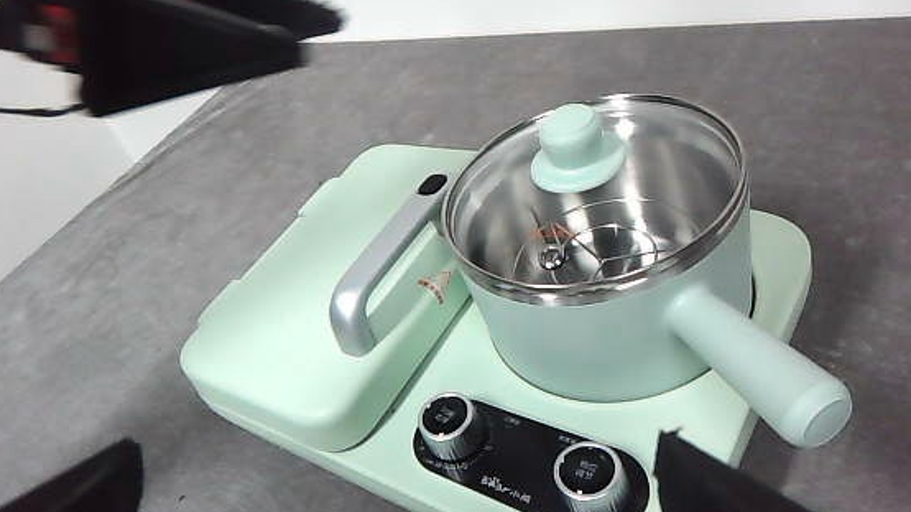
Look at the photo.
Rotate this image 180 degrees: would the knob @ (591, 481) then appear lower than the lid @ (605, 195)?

no

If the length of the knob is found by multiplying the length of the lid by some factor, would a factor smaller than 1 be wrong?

no

